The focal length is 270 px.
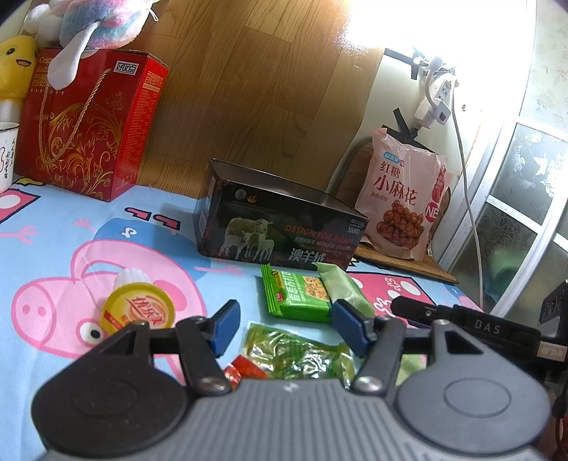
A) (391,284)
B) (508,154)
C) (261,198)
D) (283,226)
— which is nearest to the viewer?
(261,198)

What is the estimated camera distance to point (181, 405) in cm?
4.9

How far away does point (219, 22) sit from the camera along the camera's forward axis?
305mm

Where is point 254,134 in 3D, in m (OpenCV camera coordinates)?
(-0.061, -0.186, 0.422)

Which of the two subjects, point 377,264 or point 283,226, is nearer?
point 283,226

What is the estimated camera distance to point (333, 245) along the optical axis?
32.7 centimetres

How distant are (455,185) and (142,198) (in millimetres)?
764

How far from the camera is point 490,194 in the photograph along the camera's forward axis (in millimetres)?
584

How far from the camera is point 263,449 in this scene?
38 millimetres

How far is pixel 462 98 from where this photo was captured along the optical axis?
511 millimetres

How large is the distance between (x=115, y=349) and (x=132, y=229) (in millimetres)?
218

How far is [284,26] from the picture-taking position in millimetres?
335

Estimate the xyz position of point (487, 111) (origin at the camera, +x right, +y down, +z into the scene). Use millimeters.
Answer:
(579, -390, 542)

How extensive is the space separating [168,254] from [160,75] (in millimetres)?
255

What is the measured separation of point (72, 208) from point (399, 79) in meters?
0.619

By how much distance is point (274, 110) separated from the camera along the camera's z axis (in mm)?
407

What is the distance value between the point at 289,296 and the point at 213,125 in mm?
319

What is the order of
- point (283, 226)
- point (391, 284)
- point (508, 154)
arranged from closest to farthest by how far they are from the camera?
point (283, 226) → point (391, 284) → point (508, 154)

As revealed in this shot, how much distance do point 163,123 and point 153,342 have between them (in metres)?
0.400

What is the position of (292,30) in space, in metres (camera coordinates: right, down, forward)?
(0.004, -0.363, 0.341)

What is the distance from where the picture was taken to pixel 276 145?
0.446 metres

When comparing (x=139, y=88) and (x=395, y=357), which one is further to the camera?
(x=139, y=88)

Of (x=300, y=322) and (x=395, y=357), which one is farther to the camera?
(x=300, y=322)
